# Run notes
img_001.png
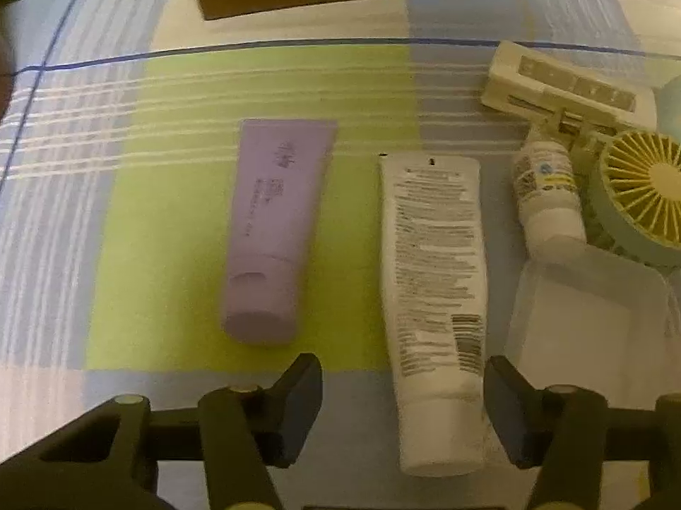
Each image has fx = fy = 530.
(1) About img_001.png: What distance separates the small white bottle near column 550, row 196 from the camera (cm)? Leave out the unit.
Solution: 20.9
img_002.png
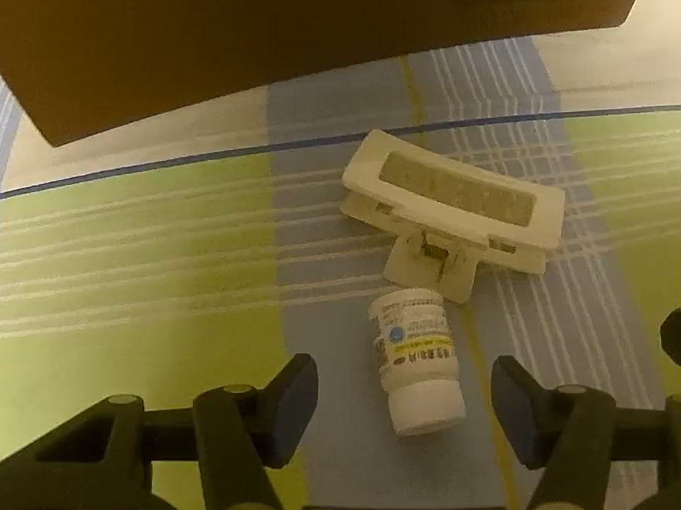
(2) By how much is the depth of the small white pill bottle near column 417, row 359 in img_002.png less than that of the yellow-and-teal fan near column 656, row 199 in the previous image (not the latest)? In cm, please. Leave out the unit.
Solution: 3.2
